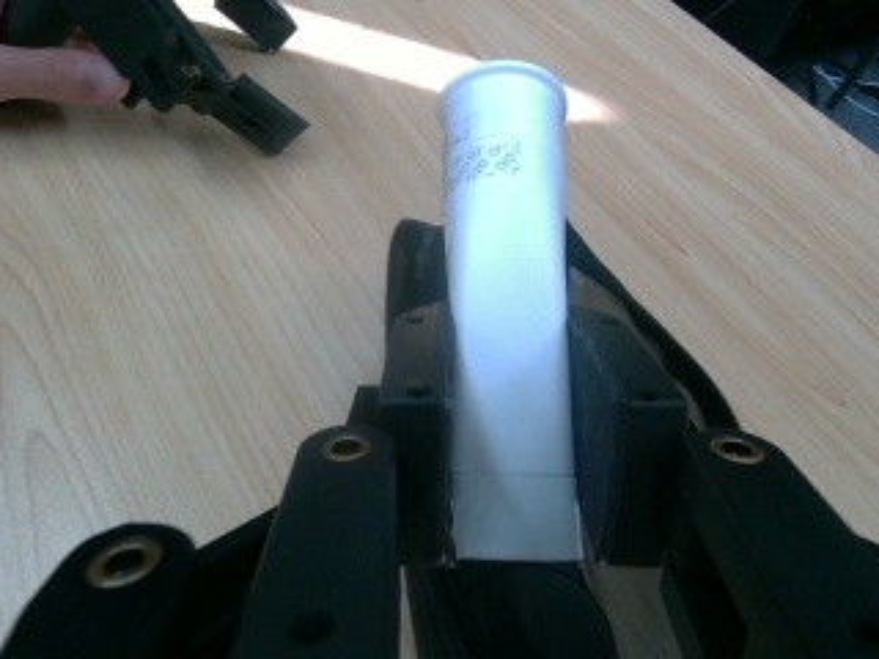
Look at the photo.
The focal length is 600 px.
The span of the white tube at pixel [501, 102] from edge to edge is 2.0 centimetres.
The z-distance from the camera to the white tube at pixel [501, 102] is 12.3 centimetres.
